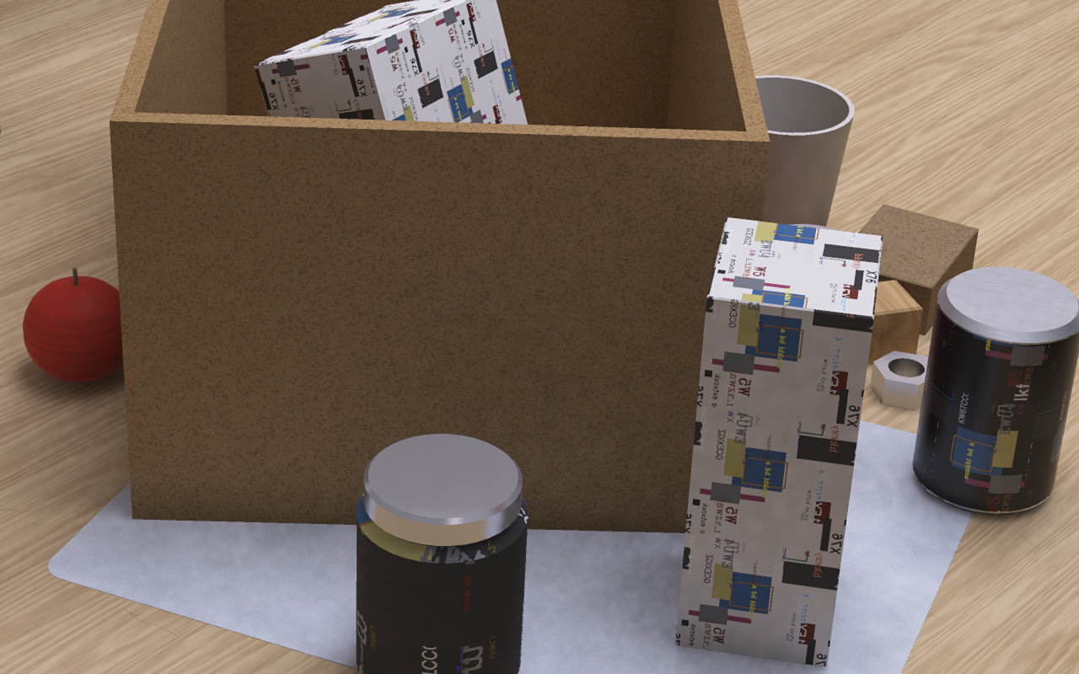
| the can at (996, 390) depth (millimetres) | 1154 |
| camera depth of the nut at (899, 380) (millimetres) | 1275 |
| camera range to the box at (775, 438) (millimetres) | 1024 |
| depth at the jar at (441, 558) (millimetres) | 993 |
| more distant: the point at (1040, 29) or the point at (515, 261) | point at (1040, 29) |
